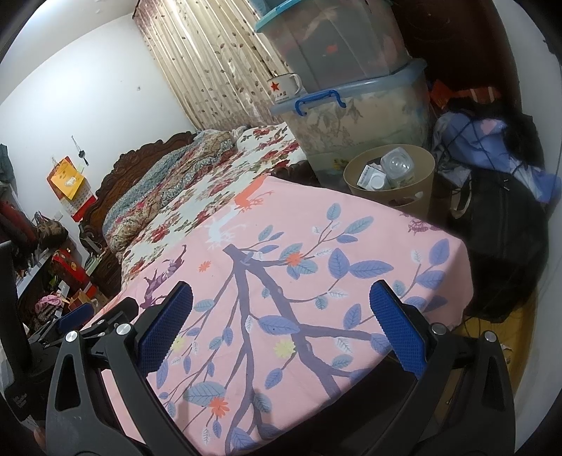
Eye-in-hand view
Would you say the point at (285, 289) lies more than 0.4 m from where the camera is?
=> no
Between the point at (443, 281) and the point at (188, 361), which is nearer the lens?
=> Between the point at (188, 361) and the point at (443, 281), the one more in the foreground is the point at (443, 281).
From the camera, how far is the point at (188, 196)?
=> Looking through the camera, the point at (188, 196) is about 1.30 m away.
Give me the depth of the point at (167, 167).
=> Measured from the camera, the point at (167, 167) is 1.90 m away.
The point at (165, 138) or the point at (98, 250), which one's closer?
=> From the camera's viewpoint, the closer of the point at (98, 250) and the point at (165, 138) is the point at (98, 250).
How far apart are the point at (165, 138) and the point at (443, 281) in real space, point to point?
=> Going straight from the point at (165, 138) to the point at (443, 281) covers 2.74 m.
